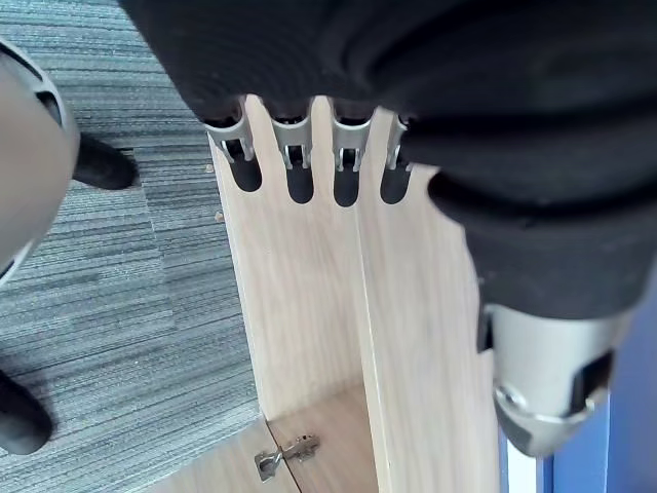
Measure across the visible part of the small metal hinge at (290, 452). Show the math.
Physical size ≈ 10.4 cm
Endpoints: (258, 469), (318, 439)
Size in the image = √((318 − 258)² + (469 − 439)²) = 67 px
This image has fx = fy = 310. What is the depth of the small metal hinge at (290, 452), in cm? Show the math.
Distance from the camera = focal length × physical size ÷ size in the image = 310 × 10.4 ÷ 67 = 48.1 cm
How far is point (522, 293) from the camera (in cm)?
4.8
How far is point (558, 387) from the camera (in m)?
0.05
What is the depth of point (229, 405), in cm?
62.5
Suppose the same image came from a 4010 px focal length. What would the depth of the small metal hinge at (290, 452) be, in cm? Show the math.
Distance from the camera = focal length × physical size ÷ size in the image = 4010 × 10.4 ÷ 67 = 622.4 cm
